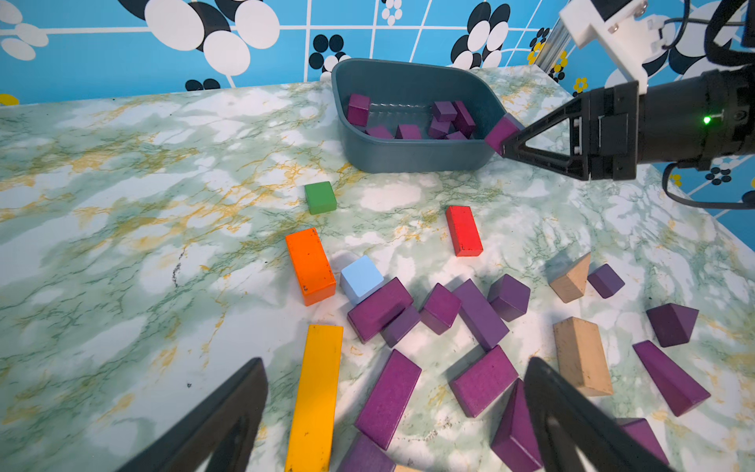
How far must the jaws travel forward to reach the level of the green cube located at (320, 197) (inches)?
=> about 8.6 inches
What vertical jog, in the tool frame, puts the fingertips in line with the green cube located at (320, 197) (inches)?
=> 1.0 inches down
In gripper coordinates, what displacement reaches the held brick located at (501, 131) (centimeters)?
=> 11.1 centimeters to the right; 4.3 centimeters up; 21.0 centimeters forward
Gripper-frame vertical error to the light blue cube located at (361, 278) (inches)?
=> 2.6 inches down
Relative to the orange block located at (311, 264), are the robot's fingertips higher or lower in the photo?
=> lower
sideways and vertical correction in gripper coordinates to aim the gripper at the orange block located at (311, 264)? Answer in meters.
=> 0.071 meters to the left; 0.053 meters down
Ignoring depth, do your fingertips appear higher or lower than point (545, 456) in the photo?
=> higher
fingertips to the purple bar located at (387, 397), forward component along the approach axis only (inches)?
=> about 2.6 inches
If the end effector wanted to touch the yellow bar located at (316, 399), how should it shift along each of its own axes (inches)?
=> 2.2 inches to the left; 4.5 inches down; 2.3 inches forward
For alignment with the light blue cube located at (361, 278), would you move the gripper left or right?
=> left
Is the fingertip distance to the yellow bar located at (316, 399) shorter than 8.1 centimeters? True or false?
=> false
